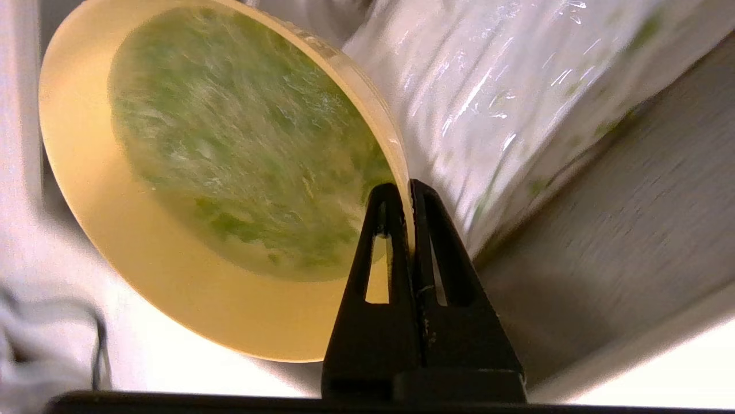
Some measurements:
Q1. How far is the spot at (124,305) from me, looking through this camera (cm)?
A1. 30.9 centimetres.

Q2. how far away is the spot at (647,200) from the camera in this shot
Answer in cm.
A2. 26.6 centimetres.

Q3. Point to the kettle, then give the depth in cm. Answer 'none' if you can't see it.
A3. none

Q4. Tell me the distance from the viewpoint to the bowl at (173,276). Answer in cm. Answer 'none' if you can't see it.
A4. 18.3 centimetres.

